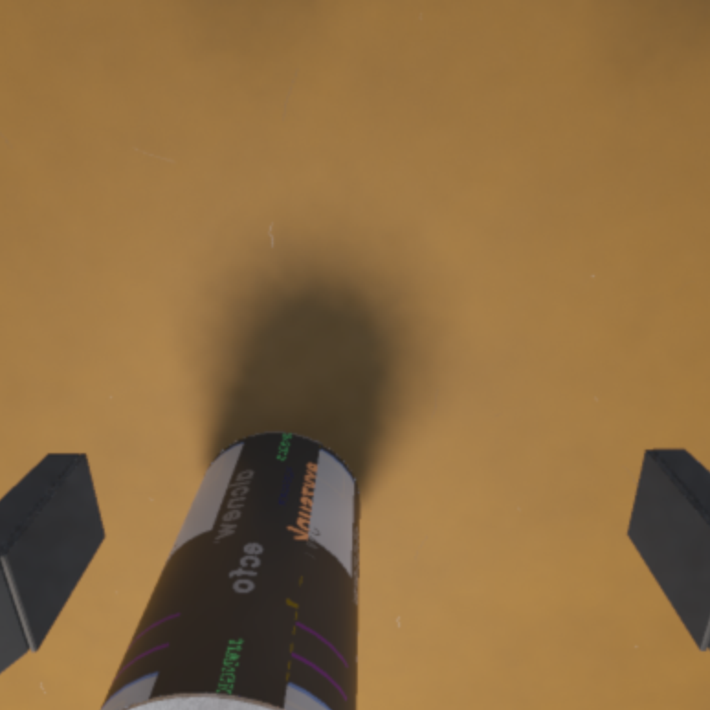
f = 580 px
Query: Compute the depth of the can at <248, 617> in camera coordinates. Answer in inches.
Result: 5.7 in
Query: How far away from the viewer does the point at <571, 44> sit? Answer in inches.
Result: 7.1 in
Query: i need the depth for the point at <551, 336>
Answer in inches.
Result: 8.5 in
